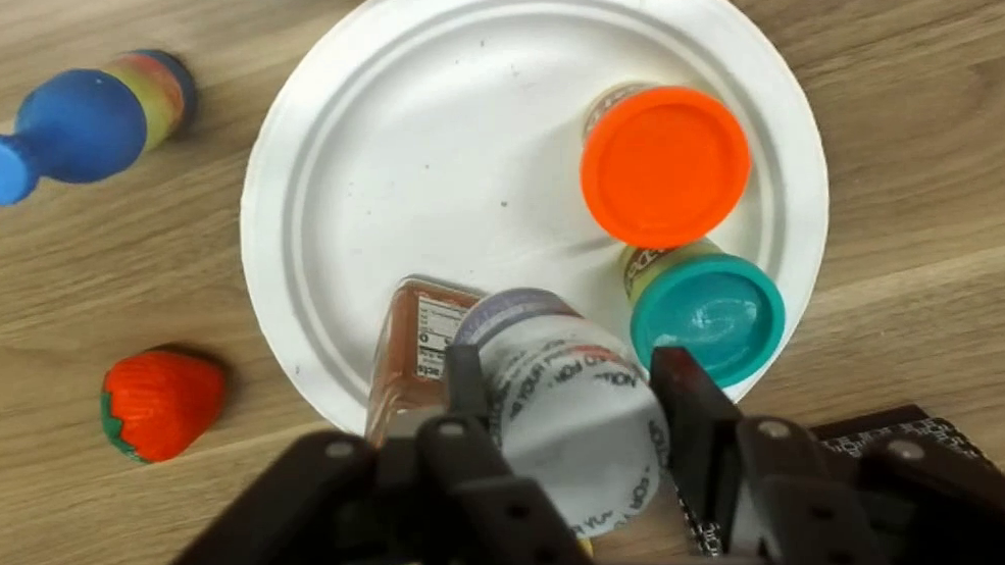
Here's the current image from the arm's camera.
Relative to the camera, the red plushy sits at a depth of twelve inches.
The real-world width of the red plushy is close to two inches.
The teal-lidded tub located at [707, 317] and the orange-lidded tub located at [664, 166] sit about two inches from each other.
